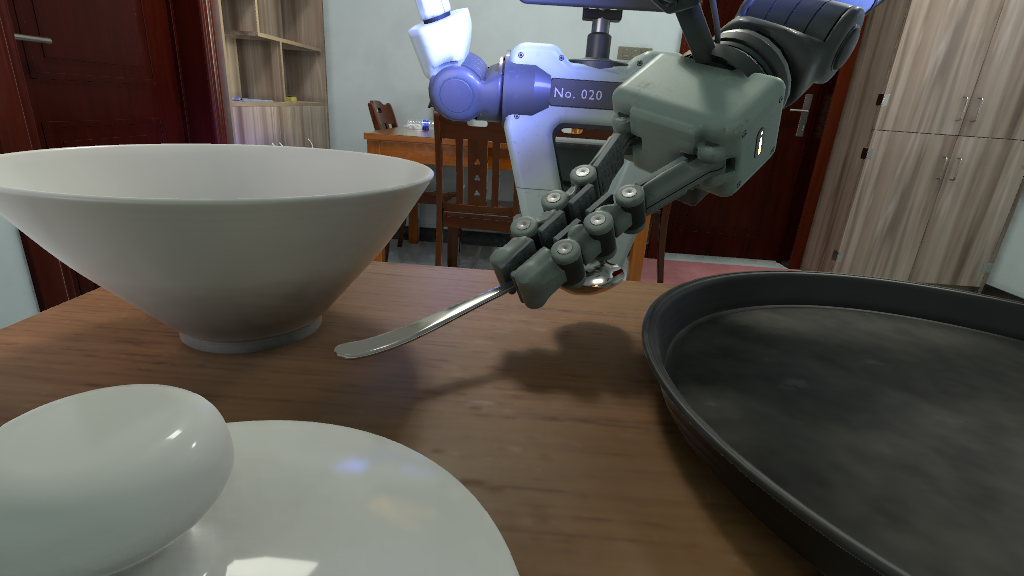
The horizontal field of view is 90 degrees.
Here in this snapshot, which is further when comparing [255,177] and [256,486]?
[255,177]

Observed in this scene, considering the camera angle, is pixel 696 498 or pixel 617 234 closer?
pixel 696 498

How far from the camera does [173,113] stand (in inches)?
82.28

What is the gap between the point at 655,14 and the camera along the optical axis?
305.9cm

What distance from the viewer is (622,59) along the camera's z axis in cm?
314.2

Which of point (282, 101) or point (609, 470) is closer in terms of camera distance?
point (609, 470)

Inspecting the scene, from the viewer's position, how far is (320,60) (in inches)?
126.25

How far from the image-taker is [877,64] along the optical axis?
2888 mm

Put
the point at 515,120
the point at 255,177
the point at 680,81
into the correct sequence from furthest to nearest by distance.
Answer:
the point at 515,120
the point at 255,177
the point at 680,81

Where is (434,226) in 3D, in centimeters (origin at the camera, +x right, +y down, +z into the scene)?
(-53.8, -42.7, 355.4)

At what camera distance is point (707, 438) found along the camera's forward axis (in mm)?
167

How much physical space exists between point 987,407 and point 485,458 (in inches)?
9.24

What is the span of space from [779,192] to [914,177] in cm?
74.5

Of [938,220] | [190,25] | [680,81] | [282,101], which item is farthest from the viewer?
[938,220]

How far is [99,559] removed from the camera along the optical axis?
0.04 metres

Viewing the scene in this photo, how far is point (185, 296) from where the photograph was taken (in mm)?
201

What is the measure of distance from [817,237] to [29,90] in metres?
3.89

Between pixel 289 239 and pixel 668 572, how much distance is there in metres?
0.17

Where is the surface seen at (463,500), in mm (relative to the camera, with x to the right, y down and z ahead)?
(-7, 30, 71)

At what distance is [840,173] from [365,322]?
11.911ft

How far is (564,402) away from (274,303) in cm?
13.3

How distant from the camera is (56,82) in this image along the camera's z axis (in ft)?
5.16

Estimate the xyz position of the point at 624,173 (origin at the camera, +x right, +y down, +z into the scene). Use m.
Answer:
(0.181, -0.184, 0.823)
